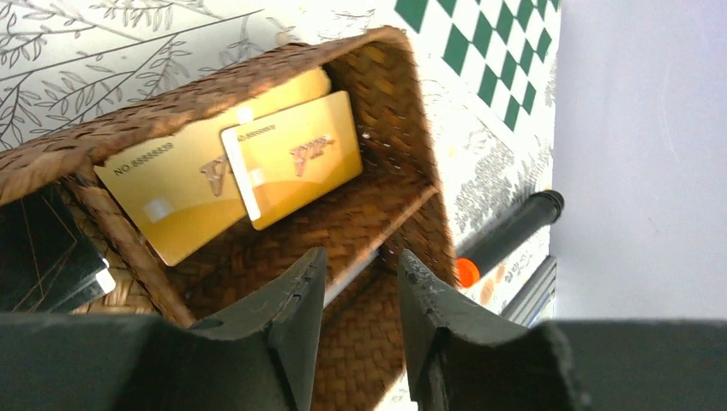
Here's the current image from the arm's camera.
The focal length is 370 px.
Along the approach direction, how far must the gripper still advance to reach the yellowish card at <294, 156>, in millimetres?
About 72 mm along the axis.

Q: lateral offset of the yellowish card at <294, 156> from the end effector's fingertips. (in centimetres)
My estimate is 3.7 cm to the left.

